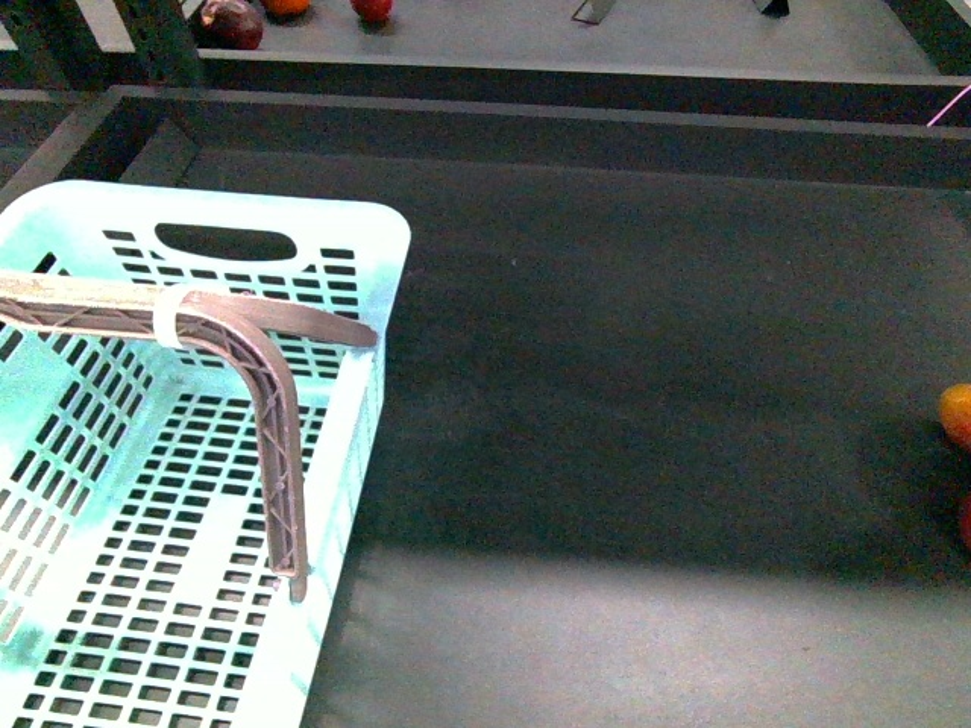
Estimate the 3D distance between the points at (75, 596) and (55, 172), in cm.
47.6
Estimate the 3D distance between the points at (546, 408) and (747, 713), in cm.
28.0
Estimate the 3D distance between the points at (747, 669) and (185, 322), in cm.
43.7
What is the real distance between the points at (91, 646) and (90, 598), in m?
0.036
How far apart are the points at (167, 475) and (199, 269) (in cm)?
18.7
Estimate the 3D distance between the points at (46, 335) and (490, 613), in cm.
39.4
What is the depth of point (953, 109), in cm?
73.1
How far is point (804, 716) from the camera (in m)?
0.409
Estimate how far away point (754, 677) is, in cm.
42.5
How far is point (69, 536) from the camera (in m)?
0.459
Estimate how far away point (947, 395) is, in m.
0.537
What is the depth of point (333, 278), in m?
0.463
